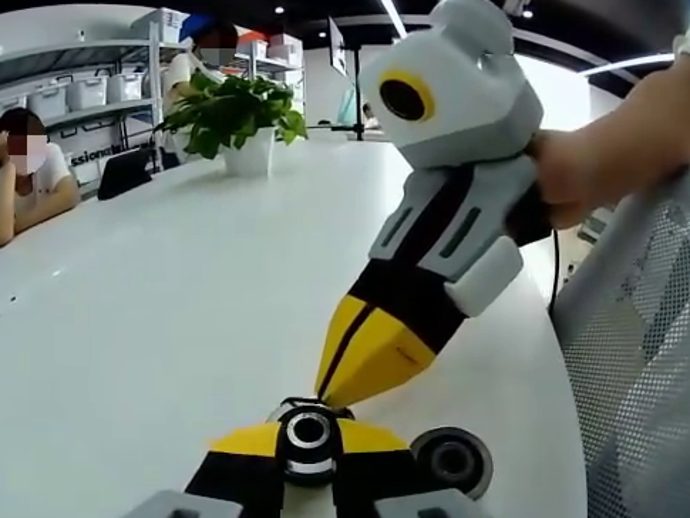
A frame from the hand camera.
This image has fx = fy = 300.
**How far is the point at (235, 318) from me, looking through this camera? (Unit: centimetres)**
I'd estimate 21.9 cm.

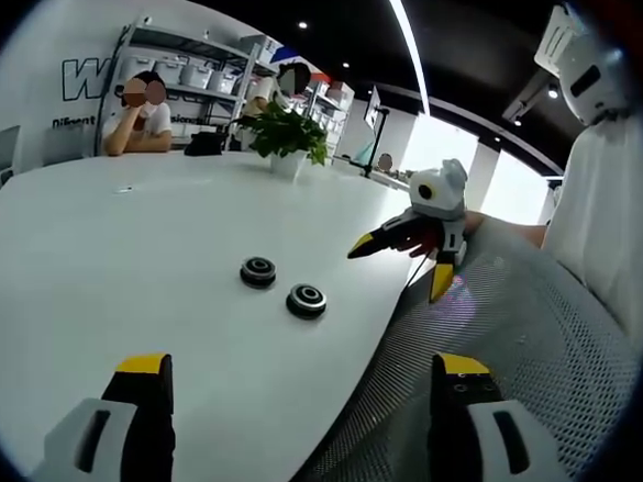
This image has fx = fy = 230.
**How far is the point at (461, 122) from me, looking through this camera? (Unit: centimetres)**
I'd estimate 437.3 cm.

